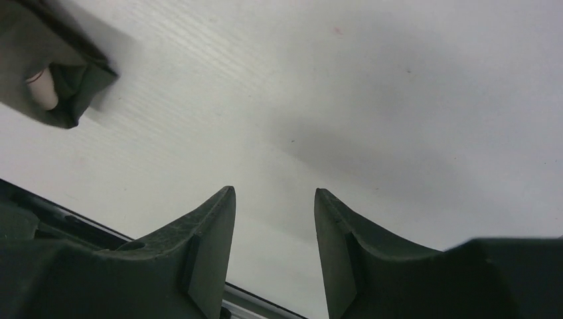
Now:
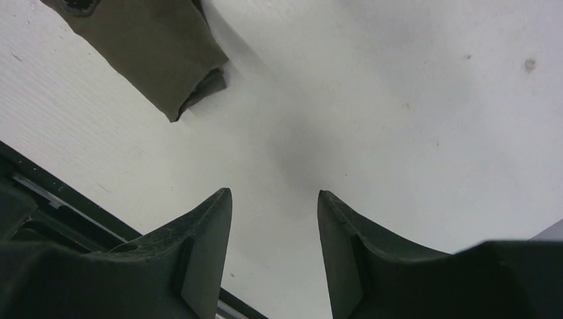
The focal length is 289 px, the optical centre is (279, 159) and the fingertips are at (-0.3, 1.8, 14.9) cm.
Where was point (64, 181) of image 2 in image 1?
[40, 195]
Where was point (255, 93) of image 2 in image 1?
[153, 75]
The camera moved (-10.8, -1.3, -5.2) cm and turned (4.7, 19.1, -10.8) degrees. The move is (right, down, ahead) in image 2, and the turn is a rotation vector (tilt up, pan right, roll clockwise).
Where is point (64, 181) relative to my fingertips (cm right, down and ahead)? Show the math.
In image 1: (40, 195)
Lens distortion: small
With the camera's turn undone = (40, 195) rotated by (-4.7, -19.1, 10.8) degrees = (-208, 162)
Shift in x = -208 - 64 = -272 px
Pixels from centre = -208 - 279 = -487 px
Depth = (focal length * move right - pixels from centre * move ahead) / shift = (289 * (-10.8) - (-487) * (-5.2)) / (-272) = (-3121.2 - 2532.4) / (-272) = -5653.6 / (-272) = 20.8 cm
Right of the camera: about -15.7 cm
Down from the camera: about 1.6 cm
Offset = (right, down, depth) - fingertips = (-15.7, 1.6, 20.8) - (-0.3, 1.8, 14.9) = (-15.4, -0.2, 5.9) cm
Would the fingertips close on that exact spot? no
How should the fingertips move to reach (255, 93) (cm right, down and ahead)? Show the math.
In image 1: (153, 75)
Lens distortion: small
With the camera's turn undone = (153, 75) rotated by (-4.7, -19.1, 10.8) degrees = (41, 48)
Shift in x = 41 - 255 = -214 px
Pixels from centre = 41 - 279 = -238 px
Depth = (focal length * move right - pixels from centre * move ahead) / shift = (289 * (-10.8) - (-238) * (-5.2)) / (-214) = (-3121.2 - 1237.6) / (-214) = -4358.8 / (-214) = 20.4 cm
Right of the camera = (x - centre x) * depth / focal length = (255 - 279) * 20.4 / 289 = -1.7 cm
Down from the camera = (y - centre y) * depth / focal length = (93 - 159) * 20.4 / 289 = -4.7 cm
Offset = (right, down, depth) - fingertips = (-1.7, -4.7, 20.4) - (-0.3, 1.8, 14.9) = (-1.4, -6.5, 5.5) cm
Would the fingertips close on that exact spot? no
